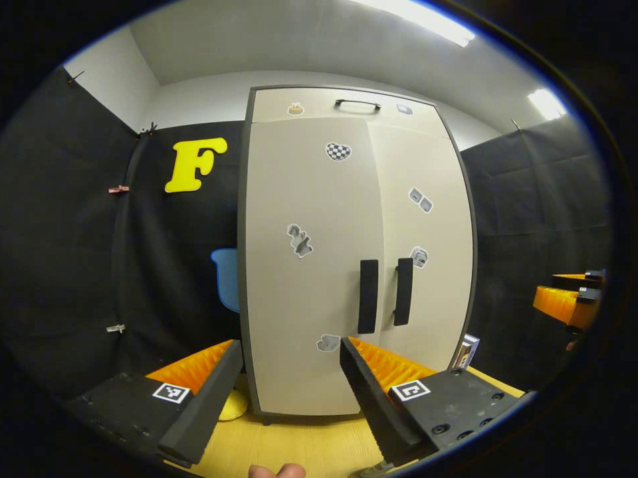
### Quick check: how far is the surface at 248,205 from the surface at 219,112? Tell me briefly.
It comes to 971 mm.

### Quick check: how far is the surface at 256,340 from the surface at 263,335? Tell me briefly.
It comes to 21 mm.

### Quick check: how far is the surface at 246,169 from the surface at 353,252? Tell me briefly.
It comes to 285 mm.

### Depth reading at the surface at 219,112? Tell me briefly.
Its depth is about 890 mm.

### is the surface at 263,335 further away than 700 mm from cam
no

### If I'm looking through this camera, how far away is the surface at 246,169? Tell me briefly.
Close to 398 mm.

